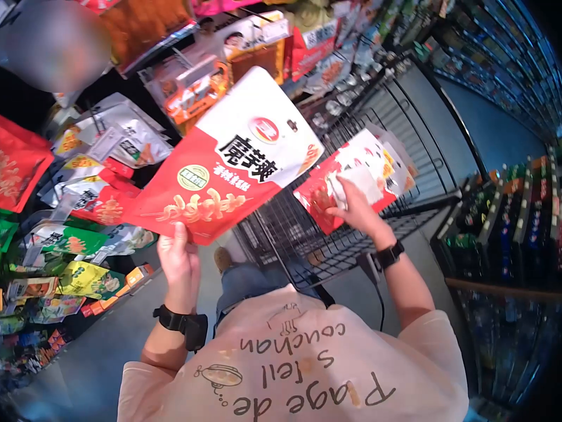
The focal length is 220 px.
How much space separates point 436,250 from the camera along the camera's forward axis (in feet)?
4.320

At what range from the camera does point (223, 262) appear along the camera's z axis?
1.238 meters

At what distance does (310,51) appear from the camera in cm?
48.9

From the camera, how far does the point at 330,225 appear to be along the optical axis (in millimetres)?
651

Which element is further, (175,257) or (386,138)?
(386,138)

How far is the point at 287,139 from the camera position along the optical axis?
24.8 cm

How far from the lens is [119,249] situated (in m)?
0.716

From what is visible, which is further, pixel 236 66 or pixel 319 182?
pixel 319 182

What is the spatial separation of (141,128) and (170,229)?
255mm

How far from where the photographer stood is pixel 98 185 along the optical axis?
334mm

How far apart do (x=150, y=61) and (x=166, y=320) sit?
49.2cm

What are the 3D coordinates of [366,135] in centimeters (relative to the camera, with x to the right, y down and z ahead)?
(28.2, -23.9, 63.1)

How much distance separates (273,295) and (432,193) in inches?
29.66

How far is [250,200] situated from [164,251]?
152 mm

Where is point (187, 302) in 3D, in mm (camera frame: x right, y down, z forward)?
(-141, 143, 290)

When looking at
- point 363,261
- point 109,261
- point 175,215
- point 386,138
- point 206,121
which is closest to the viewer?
point 206,121

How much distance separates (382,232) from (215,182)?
1.014ft

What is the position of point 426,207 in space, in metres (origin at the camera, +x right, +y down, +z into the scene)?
(0.490, -0.005, 0.603)

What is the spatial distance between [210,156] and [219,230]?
15.1 centimetres

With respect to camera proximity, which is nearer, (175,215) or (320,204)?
(175,215)

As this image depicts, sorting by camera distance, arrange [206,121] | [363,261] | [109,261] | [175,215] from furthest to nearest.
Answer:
[109,261] → [363,261] → [175,215] → [206,121]

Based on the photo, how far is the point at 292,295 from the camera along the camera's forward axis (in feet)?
1.350

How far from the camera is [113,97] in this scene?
0.962 feet
